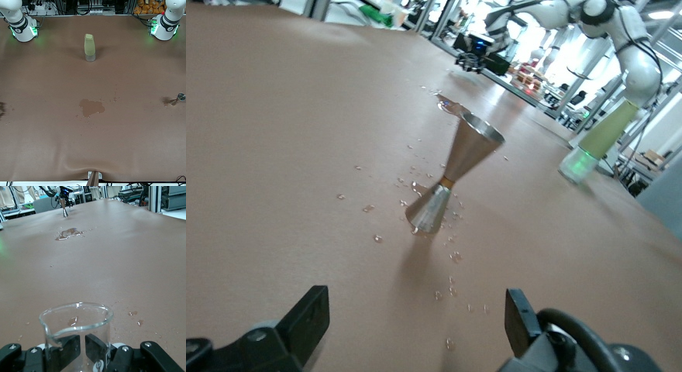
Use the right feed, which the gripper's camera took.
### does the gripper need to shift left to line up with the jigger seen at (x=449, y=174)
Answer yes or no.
No

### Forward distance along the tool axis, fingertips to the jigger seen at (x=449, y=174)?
Around 12.6 centimeters

